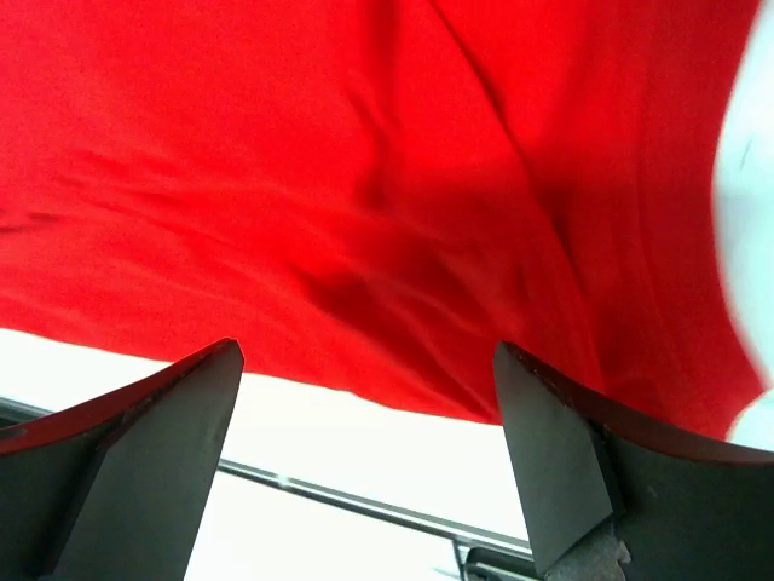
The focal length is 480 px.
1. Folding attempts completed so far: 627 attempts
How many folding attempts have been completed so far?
So far, 627 folding attempts have been completed.
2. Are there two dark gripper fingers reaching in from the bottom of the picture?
Yes, there are two.
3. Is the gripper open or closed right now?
Open, with its fingers apart.
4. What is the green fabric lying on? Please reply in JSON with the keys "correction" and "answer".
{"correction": "The fabric is red, not green.", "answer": "It is lying on a white surface."}
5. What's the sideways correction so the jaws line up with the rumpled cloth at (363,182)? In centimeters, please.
0.2 centimetres left
